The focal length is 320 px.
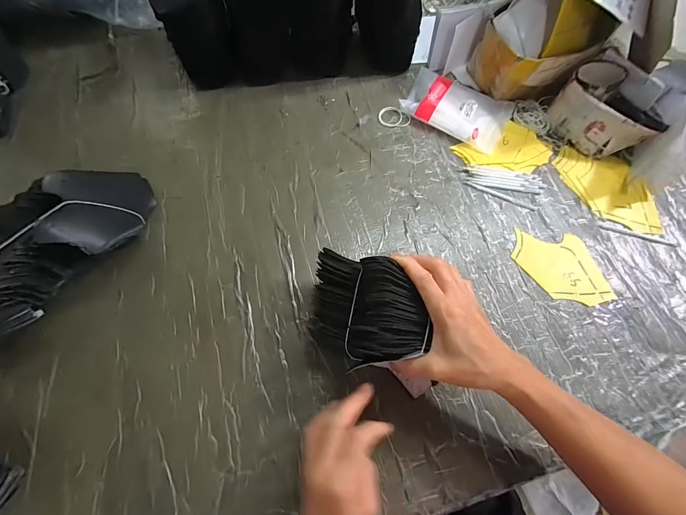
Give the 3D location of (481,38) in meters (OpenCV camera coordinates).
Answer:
(0.230, -0.363, 0.524)

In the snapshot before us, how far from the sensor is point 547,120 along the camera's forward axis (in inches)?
21.00

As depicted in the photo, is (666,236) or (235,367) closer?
(235,367)

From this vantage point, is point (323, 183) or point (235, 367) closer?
point (235, 367)

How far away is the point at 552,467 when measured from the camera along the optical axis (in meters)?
0.346

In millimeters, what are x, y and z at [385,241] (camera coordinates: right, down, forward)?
(61, -23, 452)

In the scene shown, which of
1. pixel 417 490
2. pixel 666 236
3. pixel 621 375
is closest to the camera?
pixel 417 490

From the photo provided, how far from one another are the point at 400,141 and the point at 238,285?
1.123 feet

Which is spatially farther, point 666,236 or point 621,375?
point 666,236

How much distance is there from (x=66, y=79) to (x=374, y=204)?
0.550m

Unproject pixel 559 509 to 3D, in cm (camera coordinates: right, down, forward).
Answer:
(33.3, 38.7, 48.5)

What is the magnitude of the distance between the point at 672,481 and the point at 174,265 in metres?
0.546

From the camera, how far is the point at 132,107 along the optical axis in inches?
20.31

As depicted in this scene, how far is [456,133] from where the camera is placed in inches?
20.32

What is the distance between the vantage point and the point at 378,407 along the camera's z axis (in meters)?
0.366

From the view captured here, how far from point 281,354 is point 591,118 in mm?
568

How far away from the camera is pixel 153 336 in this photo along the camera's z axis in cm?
38.7

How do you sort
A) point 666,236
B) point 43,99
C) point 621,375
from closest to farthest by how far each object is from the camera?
1. point 621,375
2. point 666,236
3. point 43,99

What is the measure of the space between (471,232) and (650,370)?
270 mm

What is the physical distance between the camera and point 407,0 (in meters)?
0.479

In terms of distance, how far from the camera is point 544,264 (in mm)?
442

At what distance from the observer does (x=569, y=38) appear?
510 mm

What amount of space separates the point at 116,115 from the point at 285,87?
0.901 ft
